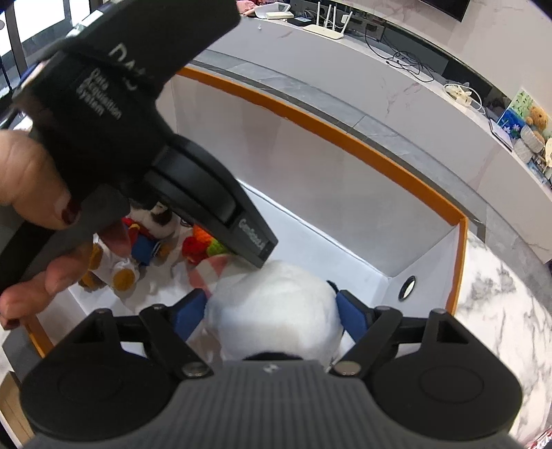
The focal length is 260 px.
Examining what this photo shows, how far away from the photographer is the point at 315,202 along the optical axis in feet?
0.766

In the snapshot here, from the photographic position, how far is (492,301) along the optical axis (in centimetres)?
26.8

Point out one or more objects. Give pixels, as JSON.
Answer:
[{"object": "marble tabletop", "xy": [500, 311]}]

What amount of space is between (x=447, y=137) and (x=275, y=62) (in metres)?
1.015

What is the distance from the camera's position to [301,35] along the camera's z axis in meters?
1.045

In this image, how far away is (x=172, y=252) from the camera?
22.7 centimetres

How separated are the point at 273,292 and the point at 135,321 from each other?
0.062 meters

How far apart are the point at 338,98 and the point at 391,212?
1.300 meters

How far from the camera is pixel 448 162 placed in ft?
3.470

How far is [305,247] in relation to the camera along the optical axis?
246mm

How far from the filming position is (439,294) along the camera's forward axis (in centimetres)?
14.2

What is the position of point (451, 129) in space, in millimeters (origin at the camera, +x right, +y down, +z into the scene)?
(851, -539, 939)

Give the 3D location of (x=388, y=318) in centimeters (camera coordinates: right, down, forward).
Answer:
(4.3, 2.8, 8.7)

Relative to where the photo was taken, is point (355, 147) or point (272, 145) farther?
point (272, 145)

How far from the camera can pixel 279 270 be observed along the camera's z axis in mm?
130

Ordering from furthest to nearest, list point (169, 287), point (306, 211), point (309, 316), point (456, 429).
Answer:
point (306, 211) > point (169, 287) > point (309, 316) > point (456, 429)

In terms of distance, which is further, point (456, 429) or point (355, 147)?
point (355, 147)

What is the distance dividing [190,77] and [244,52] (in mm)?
1489
